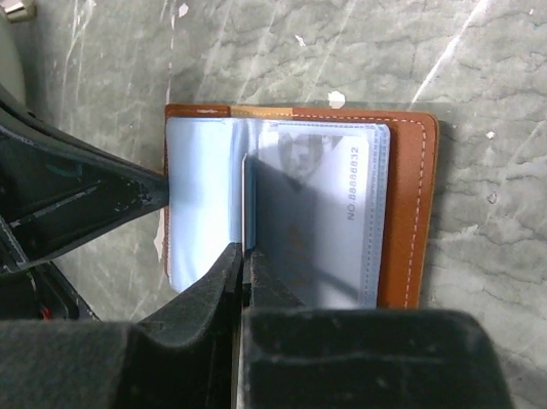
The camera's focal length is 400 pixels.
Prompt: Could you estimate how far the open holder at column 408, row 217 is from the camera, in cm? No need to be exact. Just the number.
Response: 13

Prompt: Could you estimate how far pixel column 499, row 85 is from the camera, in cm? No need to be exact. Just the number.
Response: 11

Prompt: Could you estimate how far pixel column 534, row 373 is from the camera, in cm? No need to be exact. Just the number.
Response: 12

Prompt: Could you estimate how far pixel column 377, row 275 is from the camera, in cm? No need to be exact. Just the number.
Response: 14

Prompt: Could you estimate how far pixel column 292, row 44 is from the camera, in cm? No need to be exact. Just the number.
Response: 16

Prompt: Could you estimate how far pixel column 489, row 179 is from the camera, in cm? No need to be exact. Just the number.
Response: 12

